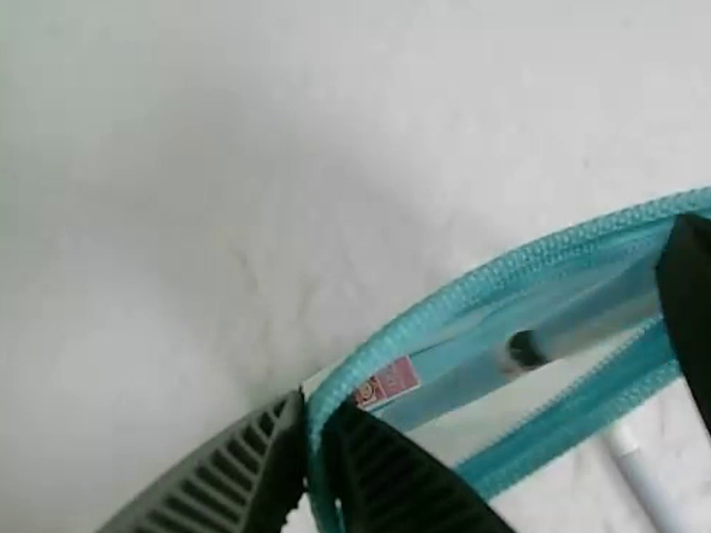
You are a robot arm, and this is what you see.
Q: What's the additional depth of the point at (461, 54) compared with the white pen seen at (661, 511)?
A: ~58 millimetres
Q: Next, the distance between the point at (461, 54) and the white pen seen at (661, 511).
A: ~255 millimetres
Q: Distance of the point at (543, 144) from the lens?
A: ~357 millimetres
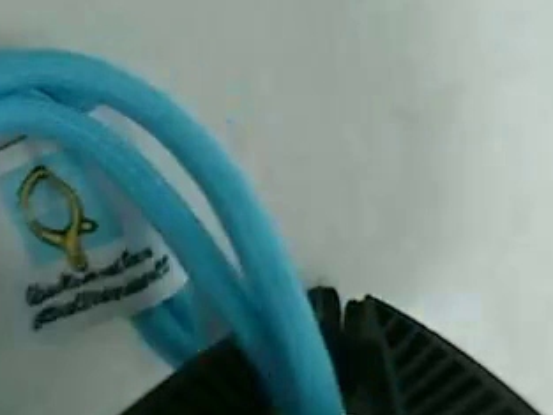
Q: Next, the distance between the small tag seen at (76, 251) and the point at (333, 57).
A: ~59 millimetres
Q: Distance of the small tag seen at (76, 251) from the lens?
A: ~151 millimetres
